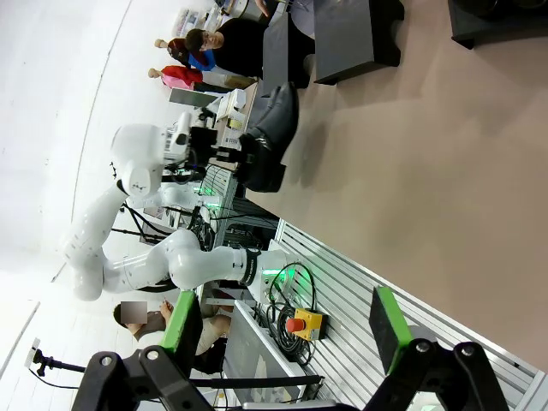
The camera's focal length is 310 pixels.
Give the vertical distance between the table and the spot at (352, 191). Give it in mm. ~120mm
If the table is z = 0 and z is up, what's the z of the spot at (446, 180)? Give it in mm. ~120mm
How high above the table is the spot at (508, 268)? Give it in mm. ~126mm
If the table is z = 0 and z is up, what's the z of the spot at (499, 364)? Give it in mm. ~0mm
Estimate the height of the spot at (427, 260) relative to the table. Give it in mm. ~126mm
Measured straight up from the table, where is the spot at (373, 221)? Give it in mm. ~124mm
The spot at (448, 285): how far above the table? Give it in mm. ~128mm
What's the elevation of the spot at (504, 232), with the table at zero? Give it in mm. ~124mm
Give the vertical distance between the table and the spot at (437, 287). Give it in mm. ~128mm
